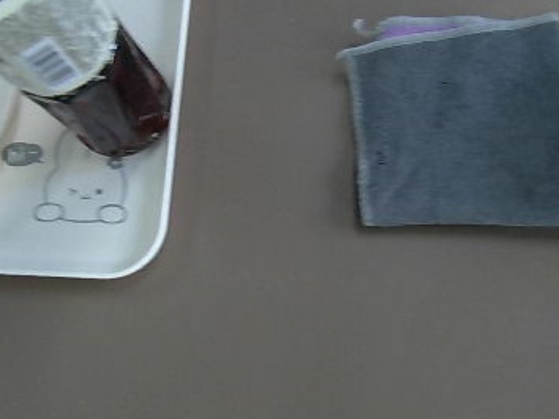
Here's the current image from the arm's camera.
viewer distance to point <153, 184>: 450 mm
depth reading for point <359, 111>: 440 mm
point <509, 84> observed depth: 431 mm
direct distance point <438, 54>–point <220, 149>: 143 mm
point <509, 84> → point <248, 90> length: 155 mm
